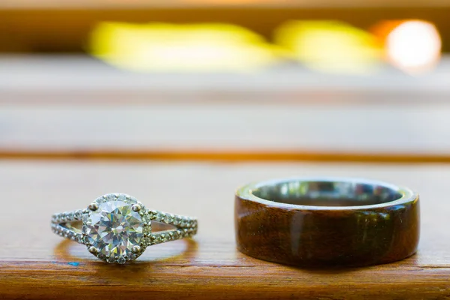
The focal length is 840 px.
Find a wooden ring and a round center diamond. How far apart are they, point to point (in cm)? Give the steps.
Wooden ring: pixel (326, 222), depth ≈ 10.4 cm
Round center diamond: pixel (114, 229), depth ≈ 10.9 cm
Offset in the image plane ≈ 2.7 cm
Depth offset = 10.9 - 10.4 = 0.5 cm
Total distance = √(offset in the image plane² + depth offset²) = √(2.7² + 0.5²) = 2.7 cm
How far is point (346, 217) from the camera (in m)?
0.103
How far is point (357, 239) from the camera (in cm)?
10.5
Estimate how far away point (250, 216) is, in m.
0.109
